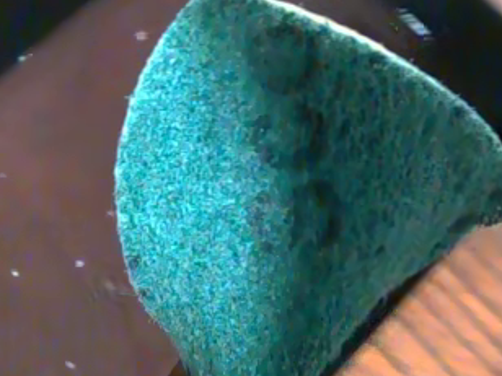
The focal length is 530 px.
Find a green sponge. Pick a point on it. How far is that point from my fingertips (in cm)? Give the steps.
Where the fingertips would meet: pixel (241, 374), depth: about 9.5 cm
Green sponge: pixel (312, 170), depth: about 6.7 cm
Ahead = object depth - fingertip depth = 6.7 - 9.5 = -2.8 cm
Right of the fingertips: about 0.9 cm
Down from the fingertips: about -3.6 cm
Total distance = sqrt(ahead^2 + right^2 + down^2) = sqrt((-2.8)^2 + 0.9^2 + (-3.6)^2) = 4.6 cm
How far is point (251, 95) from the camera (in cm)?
6.8
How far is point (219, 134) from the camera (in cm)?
6.8
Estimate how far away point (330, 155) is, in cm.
6.7
